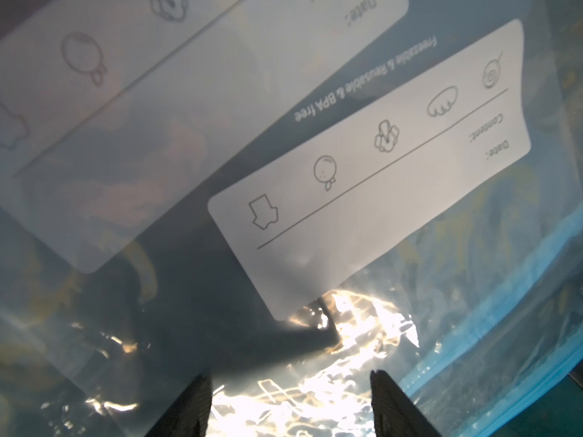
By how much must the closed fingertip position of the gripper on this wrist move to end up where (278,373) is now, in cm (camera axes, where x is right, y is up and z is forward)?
(-0.6, -0.4, 0.6)

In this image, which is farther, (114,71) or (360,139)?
(360,139)

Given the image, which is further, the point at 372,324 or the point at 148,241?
the point at 372,324

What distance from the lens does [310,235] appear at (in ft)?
0.300

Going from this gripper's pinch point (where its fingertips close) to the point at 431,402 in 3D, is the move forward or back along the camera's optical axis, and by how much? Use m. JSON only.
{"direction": "forward", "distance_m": 0.036}

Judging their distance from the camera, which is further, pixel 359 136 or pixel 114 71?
pixel 359 136

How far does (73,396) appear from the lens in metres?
0.079

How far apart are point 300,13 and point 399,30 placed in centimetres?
3.4

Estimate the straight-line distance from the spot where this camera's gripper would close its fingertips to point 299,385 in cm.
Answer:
1.5

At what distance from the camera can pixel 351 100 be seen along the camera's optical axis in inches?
3.34

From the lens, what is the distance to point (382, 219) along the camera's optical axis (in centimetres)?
9.8

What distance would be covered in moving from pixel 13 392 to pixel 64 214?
2.27 inches

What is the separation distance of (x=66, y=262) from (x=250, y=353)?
0.218 ft

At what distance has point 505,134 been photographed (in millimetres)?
105

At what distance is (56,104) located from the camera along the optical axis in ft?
0.214

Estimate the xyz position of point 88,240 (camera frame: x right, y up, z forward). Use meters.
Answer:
(-0.060, -0.006, 0.073)

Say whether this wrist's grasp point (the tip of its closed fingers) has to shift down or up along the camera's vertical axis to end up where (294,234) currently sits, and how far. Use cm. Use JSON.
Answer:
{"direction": "up", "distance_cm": 5.1}

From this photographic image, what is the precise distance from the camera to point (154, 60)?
6.9 cm

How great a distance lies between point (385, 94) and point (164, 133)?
0.073 meters

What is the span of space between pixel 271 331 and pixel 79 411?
0.227 feet

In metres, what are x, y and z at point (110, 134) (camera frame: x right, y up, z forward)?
(-0.050, 0.022, 0.070)

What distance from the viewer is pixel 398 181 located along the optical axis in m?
0.096

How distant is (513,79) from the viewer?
0.100 m

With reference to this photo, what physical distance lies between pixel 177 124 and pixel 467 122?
0.347 feet

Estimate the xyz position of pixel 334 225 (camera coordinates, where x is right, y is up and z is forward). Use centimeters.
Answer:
(1.6, -0.3, 9.3)
